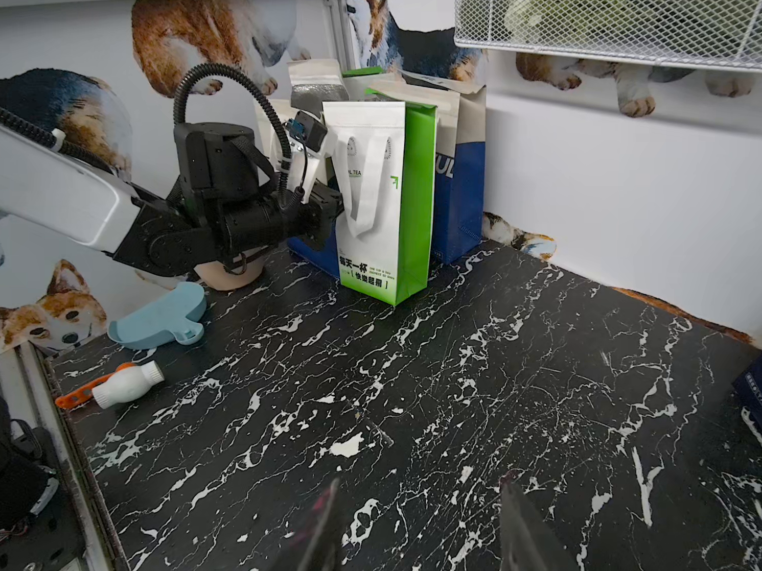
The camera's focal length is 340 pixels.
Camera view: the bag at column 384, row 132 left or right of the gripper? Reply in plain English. The side of the gripper that the bag at column 384, row 132 is on is the left.
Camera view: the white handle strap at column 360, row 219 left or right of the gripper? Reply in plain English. The side of the gripper that the white handle strap at column 360, row 219 is on is the left.
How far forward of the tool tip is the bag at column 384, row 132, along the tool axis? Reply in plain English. The forward distance from the fingertips along the approach axis to the bag at column 384, row 132 is 0.395 metres.
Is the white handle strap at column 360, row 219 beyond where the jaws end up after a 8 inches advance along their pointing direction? Yes.
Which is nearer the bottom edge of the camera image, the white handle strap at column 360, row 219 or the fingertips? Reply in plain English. The fingertips are closer to the bottom edge than the white handle strap at column 360, row 219.
